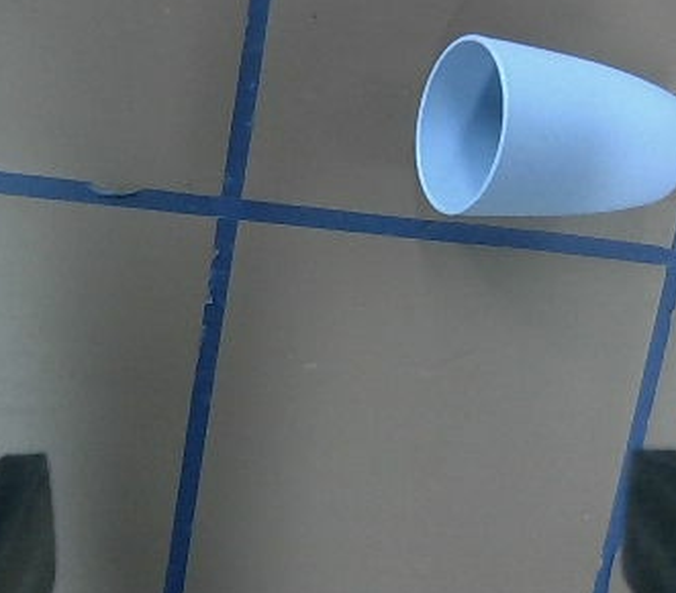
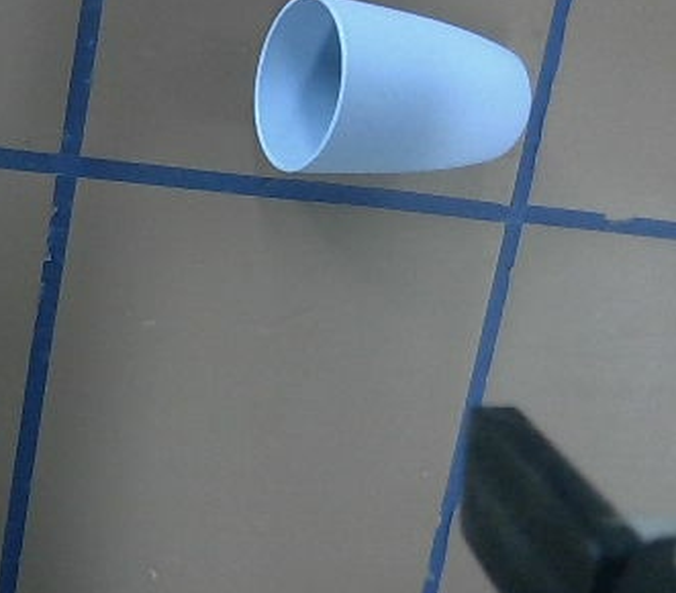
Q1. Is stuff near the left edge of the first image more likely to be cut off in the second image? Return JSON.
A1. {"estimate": "yes"}

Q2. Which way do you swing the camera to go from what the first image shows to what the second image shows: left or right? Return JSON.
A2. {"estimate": "right"}

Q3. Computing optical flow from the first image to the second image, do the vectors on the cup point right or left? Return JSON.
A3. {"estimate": "left"}

